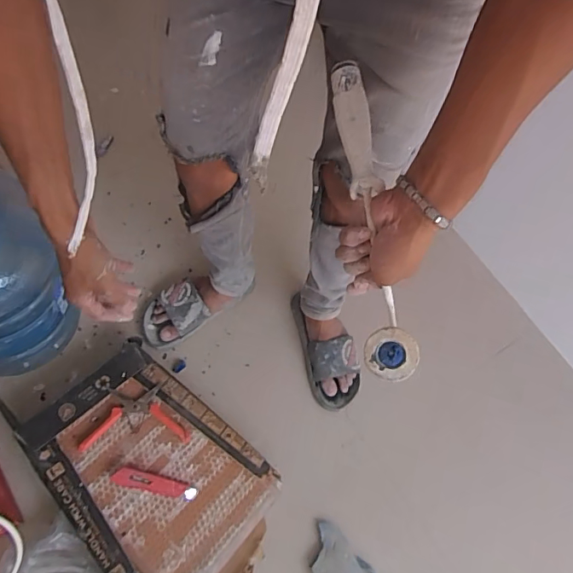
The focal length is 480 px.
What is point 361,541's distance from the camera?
95.3 centimetres

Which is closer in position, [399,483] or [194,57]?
[194,57]

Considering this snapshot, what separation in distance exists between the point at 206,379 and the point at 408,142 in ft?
2.098

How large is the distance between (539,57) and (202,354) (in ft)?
2.721

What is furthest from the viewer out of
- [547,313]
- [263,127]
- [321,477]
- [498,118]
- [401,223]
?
[547,313]

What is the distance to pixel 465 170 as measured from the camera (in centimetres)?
40.7

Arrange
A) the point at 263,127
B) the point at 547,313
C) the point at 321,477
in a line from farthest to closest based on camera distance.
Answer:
the point at 547,313
the point at 321,477
the point at 263,127

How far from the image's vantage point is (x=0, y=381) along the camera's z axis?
888 mm

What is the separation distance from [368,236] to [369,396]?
661mm

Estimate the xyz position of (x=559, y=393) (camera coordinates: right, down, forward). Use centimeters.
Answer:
(65.0, 25.5, 116.2)

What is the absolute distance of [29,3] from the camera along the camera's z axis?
37.8cm

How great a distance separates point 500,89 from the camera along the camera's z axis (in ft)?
1.202

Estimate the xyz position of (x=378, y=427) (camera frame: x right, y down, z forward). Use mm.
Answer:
(199, 307, 1047)

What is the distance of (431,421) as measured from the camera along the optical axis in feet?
3.682

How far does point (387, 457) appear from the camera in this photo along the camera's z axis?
3.429ft

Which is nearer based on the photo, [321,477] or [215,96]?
[215,96]

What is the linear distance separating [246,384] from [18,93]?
0.749 meters

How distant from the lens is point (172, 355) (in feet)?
3.331

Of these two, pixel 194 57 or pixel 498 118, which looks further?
pixel 194 57

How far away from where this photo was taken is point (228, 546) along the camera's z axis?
82.6cm

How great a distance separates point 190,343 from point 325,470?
0.392 metres

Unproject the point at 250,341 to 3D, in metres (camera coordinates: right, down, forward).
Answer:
(-0.081, 0.123, 1.063)

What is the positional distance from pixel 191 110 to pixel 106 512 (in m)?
0.658
